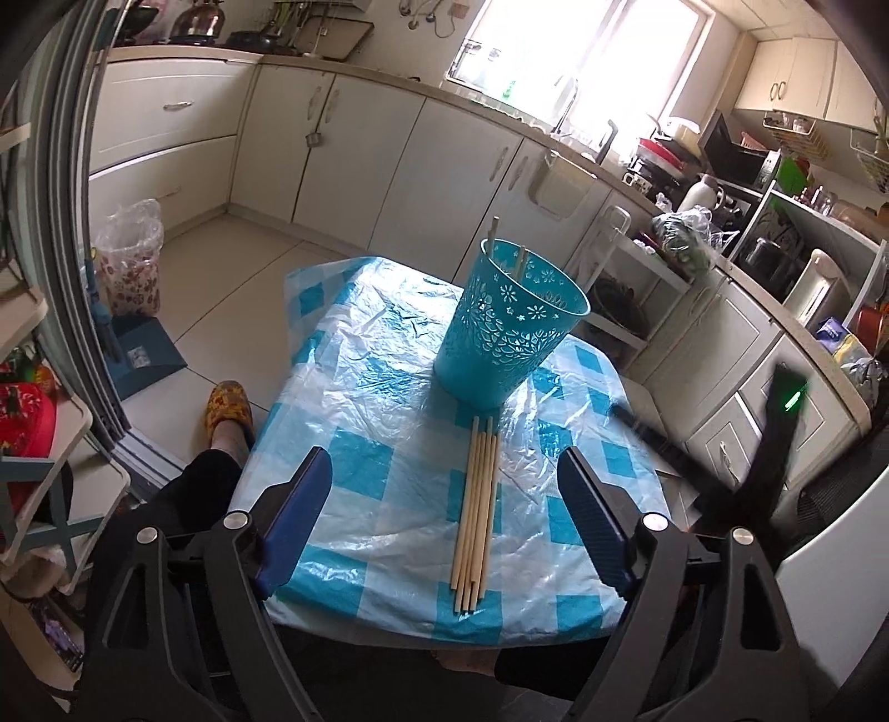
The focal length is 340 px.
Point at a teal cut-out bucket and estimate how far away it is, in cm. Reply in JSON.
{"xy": [504, 327], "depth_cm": 31.9}
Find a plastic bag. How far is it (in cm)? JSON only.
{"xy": [683, 234], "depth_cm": 86.3}
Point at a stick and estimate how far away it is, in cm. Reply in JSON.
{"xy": [473, 440], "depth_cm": 35.3}
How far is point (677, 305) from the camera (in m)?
1.040
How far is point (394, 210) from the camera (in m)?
1.240
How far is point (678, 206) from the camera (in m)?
1.173
